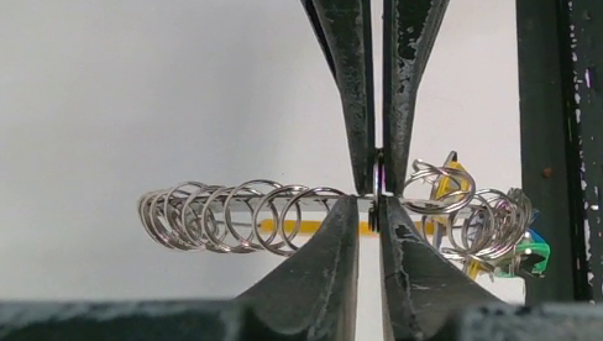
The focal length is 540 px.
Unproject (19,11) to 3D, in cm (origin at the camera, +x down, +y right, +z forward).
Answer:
(-15.5, -27.1, 54.8)

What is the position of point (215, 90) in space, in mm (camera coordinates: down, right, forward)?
(-67, -70, 456)

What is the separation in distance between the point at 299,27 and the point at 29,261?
28.4 cm

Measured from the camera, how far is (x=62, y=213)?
45.8 cm

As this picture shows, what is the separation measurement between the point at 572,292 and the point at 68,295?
0.365 metres

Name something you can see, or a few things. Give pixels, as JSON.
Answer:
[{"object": "keyring", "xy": [219, 216]}, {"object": "yellow band", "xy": [308, 229]}]

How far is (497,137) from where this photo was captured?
374 millimetres

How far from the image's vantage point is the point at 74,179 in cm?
46.5

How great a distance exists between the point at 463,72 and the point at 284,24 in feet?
0.525

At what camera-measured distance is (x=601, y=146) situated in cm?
34.8

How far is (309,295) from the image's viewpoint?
8.2cm

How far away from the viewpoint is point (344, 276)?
104 millimetres

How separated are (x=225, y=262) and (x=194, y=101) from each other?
14.0cm

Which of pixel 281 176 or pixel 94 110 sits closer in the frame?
pixel 281 176

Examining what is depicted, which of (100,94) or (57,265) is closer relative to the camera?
(57,265)

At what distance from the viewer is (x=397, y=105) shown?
128 millimetres

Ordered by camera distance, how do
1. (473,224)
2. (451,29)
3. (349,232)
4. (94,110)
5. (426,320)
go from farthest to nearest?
(94,110)
(451,29)
(473,224)
(349,232)
(426,320)

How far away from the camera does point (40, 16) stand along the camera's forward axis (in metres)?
0.540
